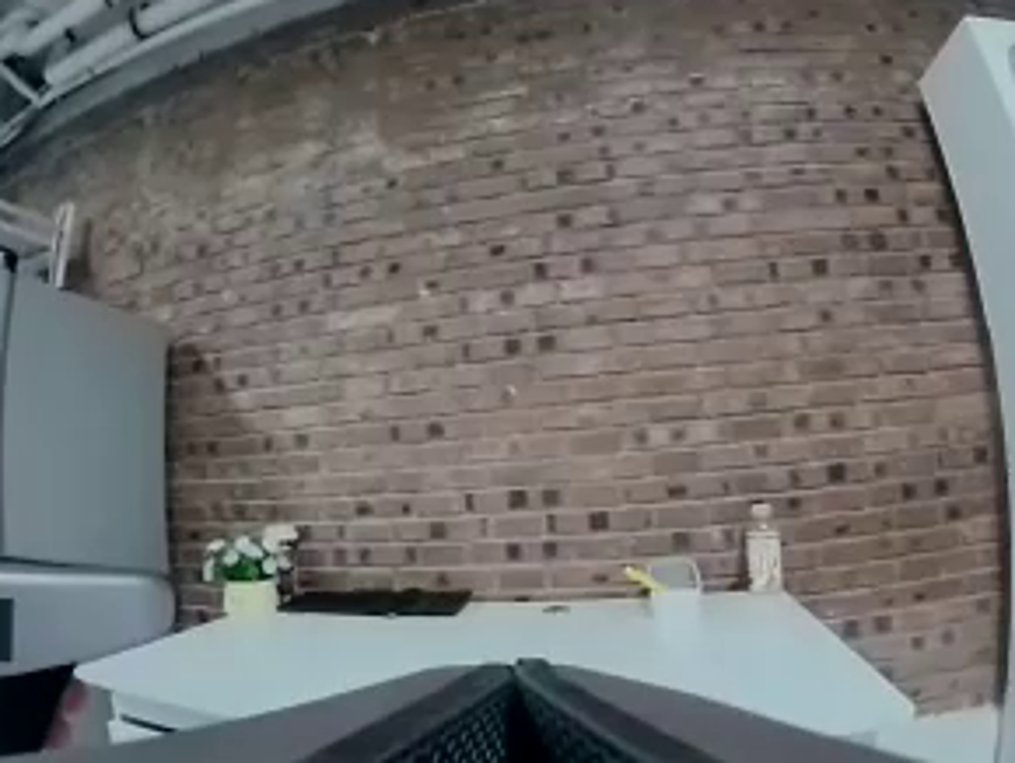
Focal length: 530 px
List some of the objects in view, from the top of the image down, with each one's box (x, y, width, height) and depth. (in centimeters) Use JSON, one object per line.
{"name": "clear plastic bottle", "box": [746, 500, 38, 92], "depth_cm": 95.2}
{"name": "potted plant", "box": [203, 536, 87, 80], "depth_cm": 105.9}

